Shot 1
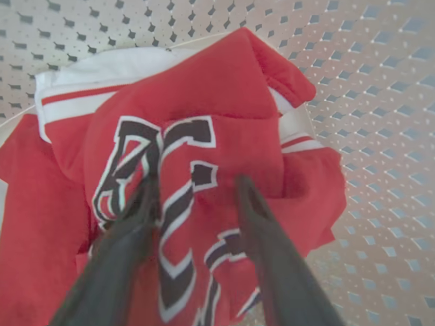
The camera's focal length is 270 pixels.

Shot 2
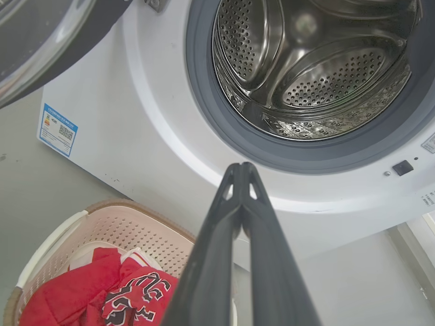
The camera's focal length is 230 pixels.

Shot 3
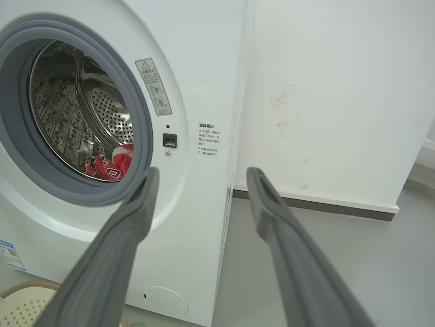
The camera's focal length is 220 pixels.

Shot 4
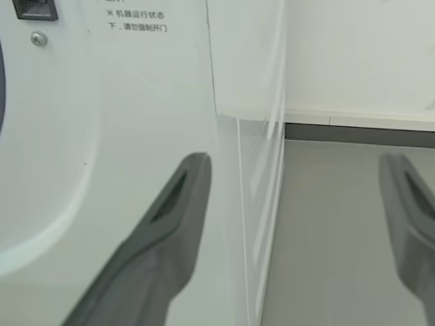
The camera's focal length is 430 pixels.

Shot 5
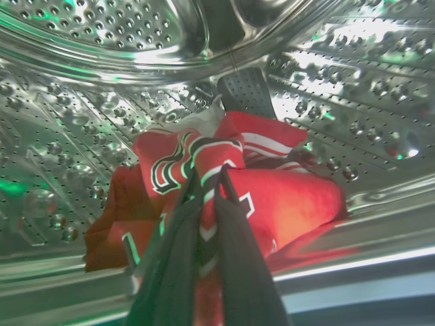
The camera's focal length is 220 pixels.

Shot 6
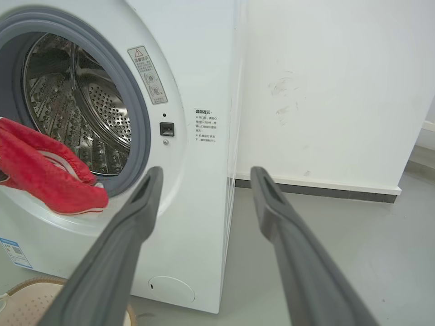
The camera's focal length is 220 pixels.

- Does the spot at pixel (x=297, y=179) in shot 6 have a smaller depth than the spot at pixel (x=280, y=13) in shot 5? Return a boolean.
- False
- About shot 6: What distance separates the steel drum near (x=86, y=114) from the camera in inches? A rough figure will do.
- 30 in.
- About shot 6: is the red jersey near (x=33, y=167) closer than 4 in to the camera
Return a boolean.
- False
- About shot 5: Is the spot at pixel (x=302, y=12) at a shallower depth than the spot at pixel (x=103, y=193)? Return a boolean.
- False
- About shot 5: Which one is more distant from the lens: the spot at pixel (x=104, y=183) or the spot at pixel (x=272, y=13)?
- The spot at pixel (x=272, y=13).
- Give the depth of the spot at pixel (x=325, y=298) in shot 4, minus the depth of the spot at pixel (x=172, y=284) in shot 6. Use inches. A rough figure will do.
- 5 in.
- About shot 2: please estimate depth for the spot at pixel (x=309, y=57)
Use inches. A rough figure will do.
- 24 in.
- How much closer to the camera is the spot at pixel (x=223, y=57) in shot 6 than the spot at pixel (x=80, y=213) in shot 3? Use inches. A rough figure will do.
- 7 in.
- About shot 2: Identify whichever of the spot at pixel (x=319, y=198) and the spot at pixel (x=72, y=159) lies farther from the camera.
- The spot at pixel (x=72, y=159).
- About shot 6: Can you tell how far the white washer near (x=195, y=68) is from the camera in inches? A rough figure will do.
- 11 in.
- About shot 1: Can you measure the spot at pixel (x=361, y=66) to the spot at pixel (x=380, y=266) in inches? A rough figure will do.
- 5 in.
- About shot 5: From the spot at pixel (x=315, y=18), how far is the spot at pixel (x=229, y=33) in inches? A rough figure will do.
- 4 in.
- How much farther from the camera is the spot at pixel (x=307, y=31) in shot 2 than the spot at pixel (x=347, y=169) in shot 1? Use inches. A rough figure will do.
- 15 in.
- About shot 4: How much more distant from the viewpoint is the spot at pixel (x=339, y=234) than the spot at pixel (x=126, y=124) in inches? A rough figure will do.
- 18 in.
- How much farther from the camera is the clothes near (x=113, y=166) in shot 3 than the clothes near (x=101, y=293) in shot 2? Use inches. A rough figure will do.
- 6 in.
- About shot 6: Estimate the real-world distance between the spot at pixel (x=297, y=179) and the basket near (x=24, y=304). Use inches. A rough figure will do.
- 38 in.
